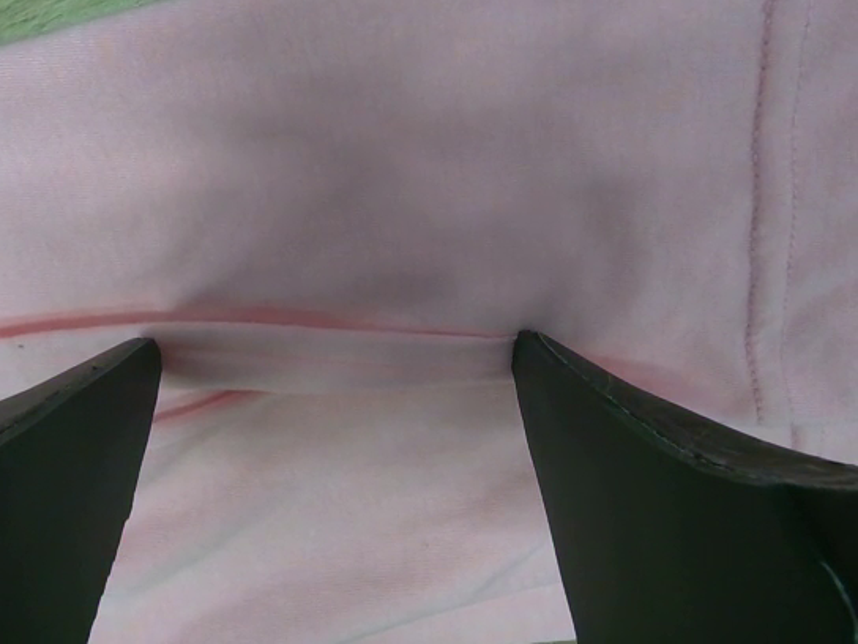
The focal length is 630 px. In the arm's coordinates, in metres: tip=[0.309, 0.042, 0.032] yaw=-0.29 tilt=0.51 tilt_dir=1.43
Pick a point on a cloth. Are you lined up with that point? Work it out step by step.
Cloth: pixel (568, 122)
Where the gripper would land: (337, 339)
Error right in the image ≈ 0.050 m
Error up in the image ≈ 0.053 m
Image right, in the arm's axes = (cos(yaw), sin(yaw)) = (cos(-0.29), sin(-0.29)) = (0.958, -0.286)
Image up, in the arm's axes = (-sin(yaw), cos(yaw)) = (0.286, 0.958)
Move = error right × image right + error up × image up = 0.050 × (0.958, -0.286) + 0.053 × (0.286, 0.958) = (0.063, 0.036) m
Goal = tip + move = (0.309, 0.042) + (0.063, 0.036) = (0.372, 0.078) m
Distance to move = √(0.063² + 0.036²) = 0.073 m
Lined up (within 0.02 m)? 0.073 ≥ 0.02, so no
